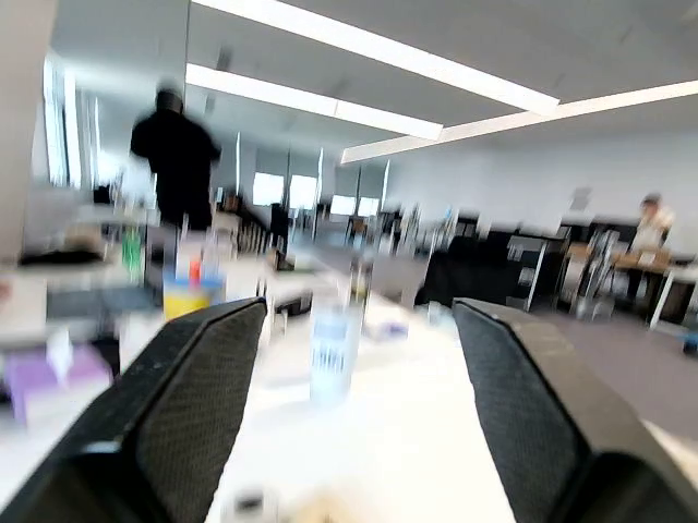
<question>hey which is further back, the spot at pixel (211, 375) or the spot at pixel (406, 326)</question>
<answer>The farther one is the spot at pixel (406, 326).</answer>
<question>farther from camera: the spot at pixel (389, 365) or the spot at pixel (41, 401)?</question>
<answer>I'd go with the spot at pixel (389, 365).</answer>
<question>Ranking the spot at pixel (207, 488) and the spot at pixel (417, 367) by distance from the camera, which comes out farther?</question>
<answer>The farther one is the spot at pixel (417, 367).</answer>
<question>Please compute the straight-line distance between the spot at pixel (406, 326) and the spot at pixel (276, 328).</question>
<answer>roughly 33.3 cm</answer>
<question>Work out how far the spot at pixel (276, 328) is from the camera's viewpoint.</question>
<answer>It's 79.3 cm away.</answer>
